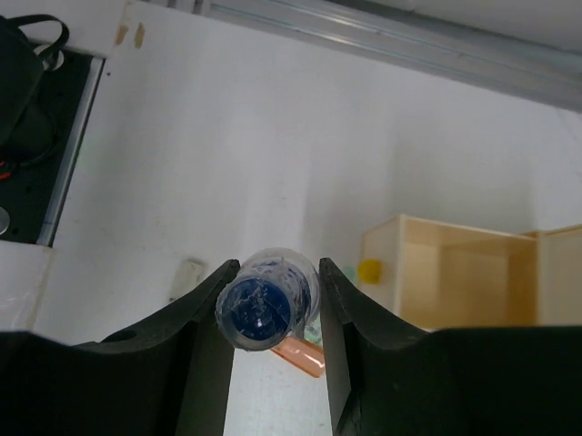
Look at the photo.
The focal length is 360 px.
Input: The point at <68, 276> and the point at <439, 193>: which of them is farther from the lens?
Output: The point at <439, 193>
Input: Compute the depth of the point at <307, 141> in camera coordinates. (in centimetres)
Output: 40.1cm
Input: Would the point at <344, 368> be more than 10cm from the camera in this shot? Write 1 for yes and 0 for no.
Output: 0
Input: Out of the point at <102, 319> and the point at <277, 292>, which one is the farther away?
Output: The point at <102, 319>
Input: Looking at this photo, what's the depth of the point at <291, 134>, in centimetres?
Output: 39.9cm
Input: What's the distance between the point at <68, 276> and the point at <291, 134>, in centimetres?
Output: 26.1cm
